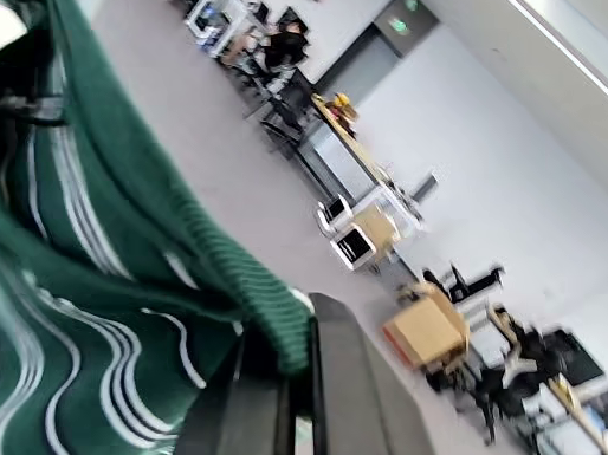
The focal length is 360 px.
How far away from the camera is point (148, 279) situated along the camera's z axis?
0.326 ft

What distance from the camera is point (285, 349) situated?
6.8cm

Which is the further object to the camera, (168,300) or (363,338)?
(168,300)

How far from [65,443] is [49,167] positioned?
0.300ft

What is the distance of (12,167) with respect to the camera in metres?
0.141

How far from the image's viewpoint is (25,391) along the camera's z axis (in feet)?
0.419

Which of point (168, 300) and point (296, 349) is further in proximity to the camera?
point (168, 300)

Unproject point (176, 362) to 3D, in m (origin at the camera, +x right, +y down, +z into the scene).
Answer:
(-0.034, 0.036, 0.095)

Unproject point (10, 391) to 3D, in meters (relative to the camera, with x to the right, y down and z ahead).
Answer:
(-0.110, 0.062, 0.133)

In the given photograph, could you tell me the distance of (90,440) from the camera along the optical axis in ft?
0.356

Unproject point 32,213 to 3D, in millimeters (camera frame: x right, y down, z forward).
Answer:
(-98, -5, 134)

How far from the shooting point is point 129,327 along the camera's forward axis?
10.7 cm

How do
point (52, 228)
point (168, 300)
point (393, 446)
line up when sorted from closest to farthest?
point (393, 446), point (168, 300), point (52, 228)

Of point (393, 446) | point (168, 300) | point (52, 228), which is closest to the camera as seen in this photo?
point (393, 446)

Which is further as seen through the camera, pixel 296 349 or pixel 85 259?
pixel 85 259

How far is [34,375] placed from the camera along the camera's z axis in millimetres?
130

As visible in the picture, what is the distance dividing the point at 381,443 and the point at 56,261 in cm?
12.3

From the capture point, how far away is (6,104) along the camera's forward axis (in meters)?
0.145

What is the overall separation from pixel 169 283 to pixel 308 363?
1.83 inches

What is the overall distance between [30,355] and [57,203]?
0.061 metres

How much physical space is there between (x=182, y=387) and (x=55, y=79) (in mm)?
110

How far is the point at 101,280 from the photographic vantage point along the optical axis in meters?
0.111

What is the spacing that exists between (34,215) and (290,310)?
11.3 centimetres
